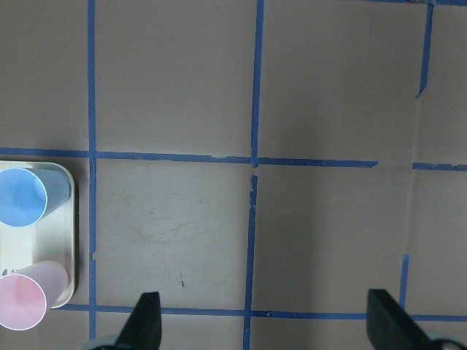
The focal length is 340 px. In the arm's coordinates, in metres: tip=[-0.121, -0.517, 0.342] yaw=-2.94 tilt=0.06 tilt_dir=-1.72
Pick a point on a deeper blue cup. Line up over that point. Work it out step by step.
Deeper blue cup: pixel (21, 196)
Going straight down, the gripper lands at: (241, 200)
Gap right in the picture ≈ -0.311 m
Gap up in the picture ≈ 0.018 m
Picture right, in the arm's axes = (cos(yaw), sin(yaw)) = (cos(-2.94), sin(-2.94)) = (-0.980, -0.200)
Picture up, in the arm's axes = (-sin(yaw), cos(yaw)) = (0.200, -0.980)
Move = gap right * picture right + gap up * picture up = -0.311 * (-0.980, -0.200) + 0.018 * (0.200, -0.980) = (0.308, 0.045) m
Target = tip + move = (-0.121, -0.517) + (0.308, 0.045) = (0.187, -0.472) m
Distance to move = sqrt(0.308^2 + 0.045^2) = 0.311 m
Lined up before moving (within 0.02 m)? 0.311 >= 0.02, so no
